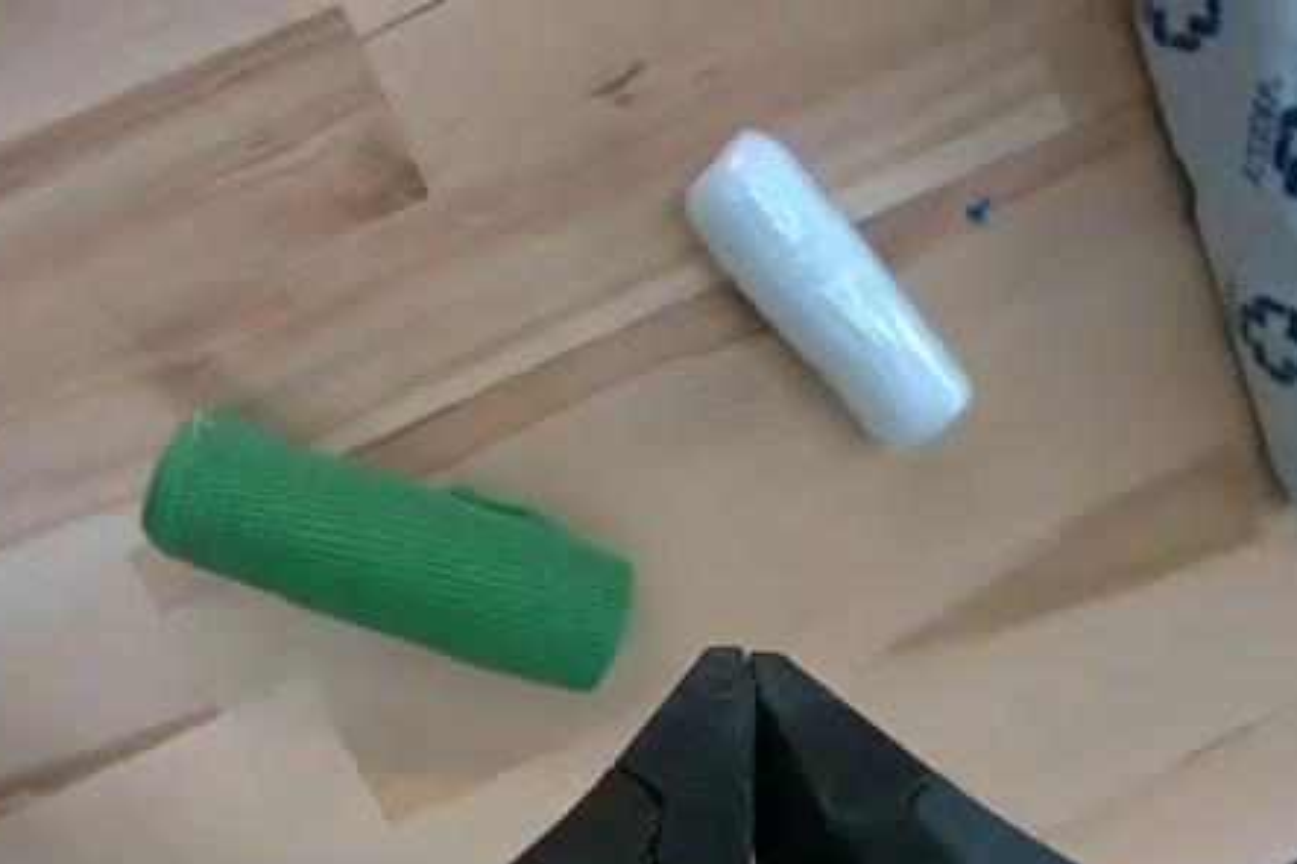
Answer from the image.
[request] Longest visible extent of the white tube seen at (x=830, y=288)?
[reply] ~7.9 centimetres
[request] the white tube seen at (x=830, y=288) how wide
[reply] ~2.7 centimetres
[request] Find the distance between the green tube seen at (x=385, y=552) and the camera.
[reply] ~20.0 centimetres
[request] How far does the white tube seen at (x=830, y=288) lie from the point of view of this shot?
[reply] ~20.9 centimetres
